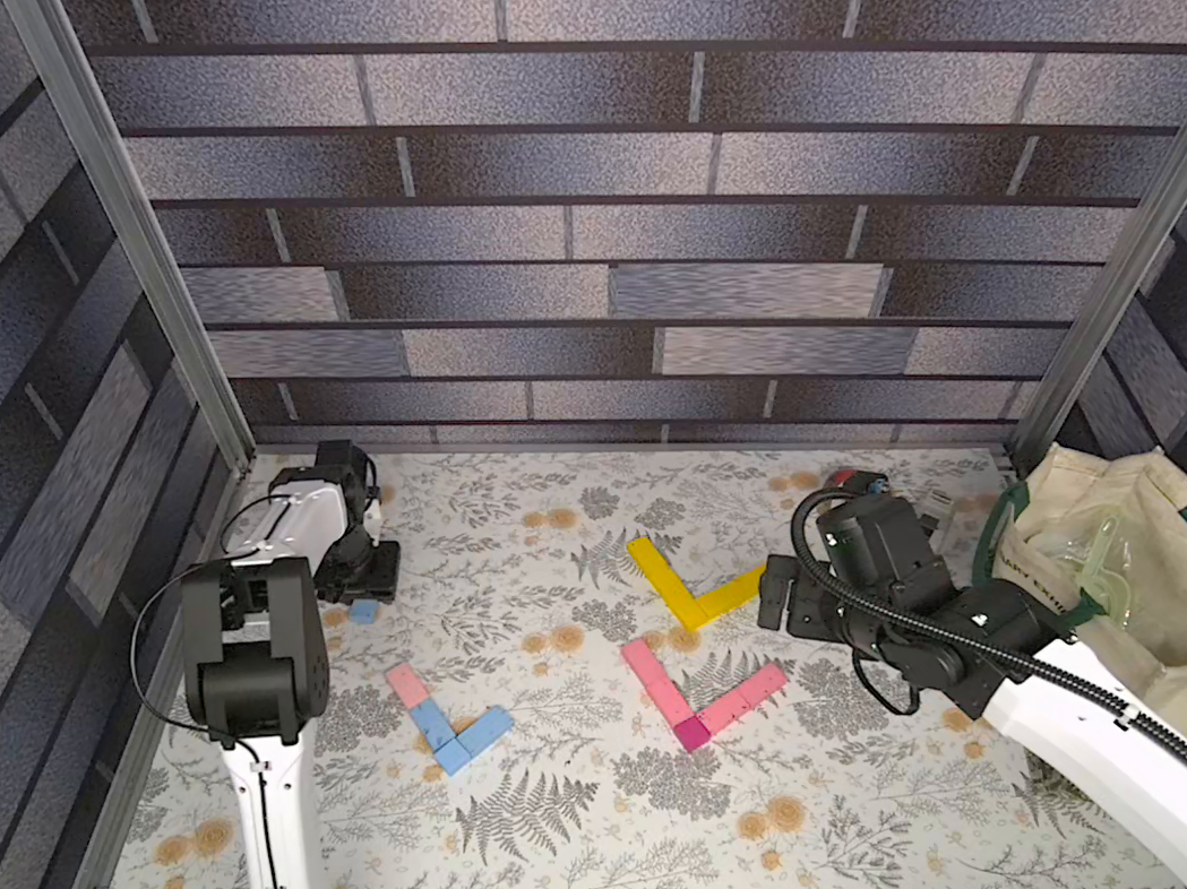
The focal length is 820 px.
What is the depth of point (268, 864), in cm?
63.7
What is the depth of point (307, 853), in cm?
64.2
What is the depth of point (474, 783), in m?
0.915
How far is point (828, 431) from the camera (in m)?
1.270
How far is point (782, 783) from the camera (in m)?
0.914
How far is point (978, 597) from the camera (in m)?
0.542
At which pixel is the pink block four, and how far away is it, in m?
(405, 681), 0.986 m
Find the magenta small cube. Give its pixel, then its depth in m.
(693, 732), 0.943 m
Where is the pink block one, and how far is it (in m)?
(758, 688), 0.979 m
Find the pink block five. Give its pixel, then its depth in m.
(646, 666), 1.002 m
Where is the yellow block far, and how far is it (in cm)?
(652, 562), 110.2 cm
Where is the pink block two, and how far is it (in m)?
(725, 710), 0.958 m
